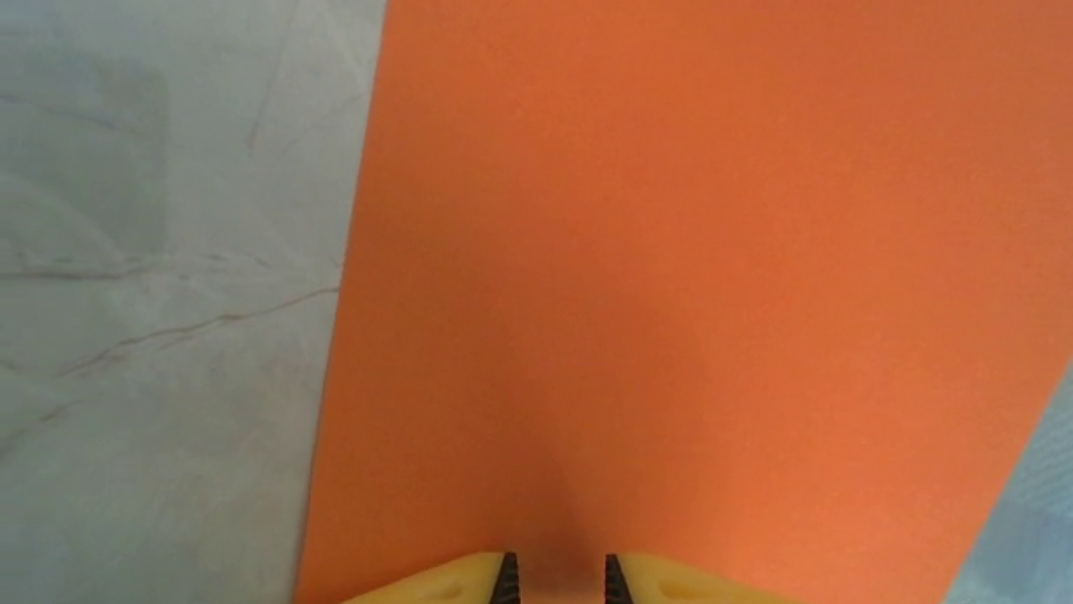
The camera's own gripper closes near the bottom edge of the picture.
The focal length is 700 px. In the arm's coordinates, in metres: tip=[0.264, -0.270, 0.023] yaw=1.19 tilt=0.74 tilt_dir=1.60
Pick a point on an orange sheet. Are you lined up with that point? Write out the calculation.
Orange sheet: at (738, 239)
Spot straight below the gripper: (542, 576)
Error right in the image ~ 0.030 m
Error up in the image ~ 0.046 m
Image right, in the arm's axes = (cos(yaw), sin(yaw)) = (cos(1.19), sin(1.19)) = (0.372, 0.928)
Image up, in the arm's axes = (-sin(yaw), cos(yaw)) = (-0.928, 0.372)
Move = error right * image right + error up * image up = 0.030 * (0.372, 0.928) + 0.046 * (-0.928, 0.372) = (-0.032, 0.045) m
Goal = tip + move = (0.264, -0.270) + (-0.032, 0.045) = (0.232, -0.225) m
Distance to move = sqrt((-0.032)**2 + 0.045**2) = 0.055 m
Lined up (within 0.02 m)? 0.055 >= 0.02, so no
